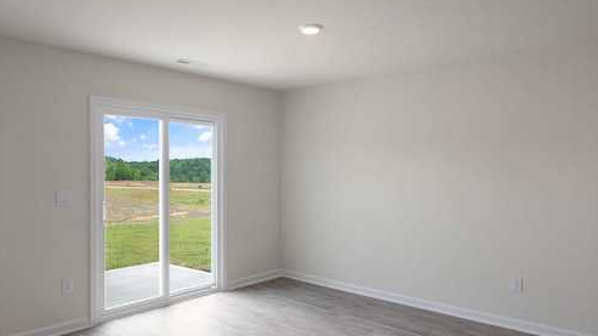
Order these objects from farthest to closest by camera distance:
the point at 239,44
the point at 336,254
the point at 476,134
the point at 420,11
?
the point at 336,254 → the point at 476,134 → the point at 239,44 → the point at 420,11

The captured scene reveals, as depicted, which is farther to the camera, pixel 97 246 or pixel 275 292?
pixel 275 292

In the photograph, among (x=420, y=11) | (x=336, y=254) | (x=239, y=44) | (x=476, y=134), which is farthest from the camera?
(x=336, y=254)

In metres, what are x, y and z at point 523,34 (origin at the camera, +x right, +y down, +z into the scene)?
(1.73, -1.03, 3.52)

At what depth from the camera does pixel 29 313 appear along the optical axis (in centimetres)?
336

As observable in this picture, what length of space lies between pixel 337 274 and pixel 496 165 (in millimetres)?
2166

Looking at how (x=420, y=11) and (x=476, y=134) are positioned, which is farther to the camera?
(x=476, y=134)

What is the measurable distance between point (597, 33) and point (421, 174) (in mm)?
1830

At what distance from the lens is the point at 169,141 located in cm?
450

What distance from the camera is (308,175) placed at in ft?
18.2

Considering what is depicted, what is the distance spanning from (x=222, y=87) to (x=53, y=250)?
8.29 feet

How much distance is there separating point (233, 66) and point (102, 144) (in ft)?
4.88

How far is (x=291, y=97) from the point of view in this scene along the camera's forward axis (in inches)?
223

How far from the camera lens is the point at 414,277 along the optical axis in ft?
15.1

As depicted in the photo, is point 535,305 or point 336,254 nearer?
point 535,305

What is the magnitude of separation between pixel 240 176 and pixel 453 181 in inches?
94.1

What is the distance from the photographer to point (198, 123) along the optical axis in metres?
4.84

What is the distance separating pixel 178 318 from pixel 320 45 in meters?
2.82

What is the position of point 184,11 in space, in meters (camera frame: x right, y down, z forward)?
(-0.76, -1.04, 2.85)

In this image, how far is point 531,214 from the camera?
155 inches

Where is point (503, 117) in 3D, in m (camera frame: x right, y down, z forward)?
(1.85, -0.46, 4.09)

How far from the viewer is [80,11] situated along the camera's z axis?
2789 millimetres

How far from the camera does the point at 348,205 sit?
5.15m
